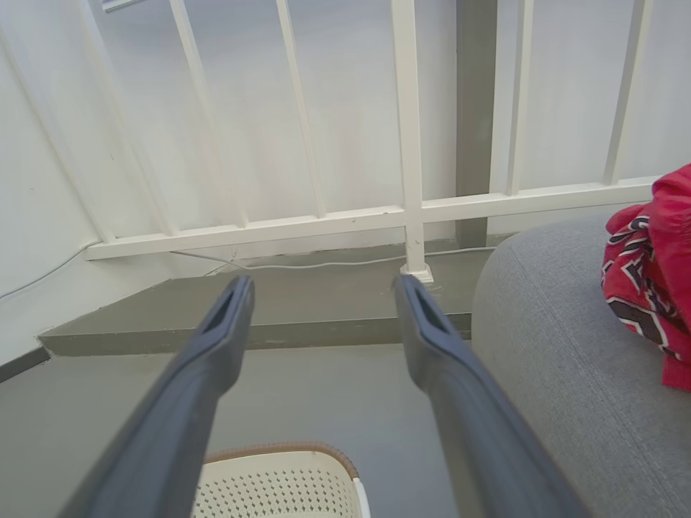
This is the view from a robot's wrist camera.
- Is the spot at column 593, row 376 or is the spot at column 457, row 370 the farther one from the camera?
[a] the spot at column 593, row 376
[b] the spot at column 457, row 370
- [a] the spot at column 593, row 376
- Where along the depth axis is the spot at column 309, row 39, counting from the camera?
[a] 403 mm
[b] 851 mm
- [b] 851 mm
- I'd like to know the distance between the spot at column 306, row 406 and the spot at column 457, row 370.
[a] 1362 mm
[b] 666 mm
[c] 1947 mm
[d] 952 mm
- [b] 666 mm
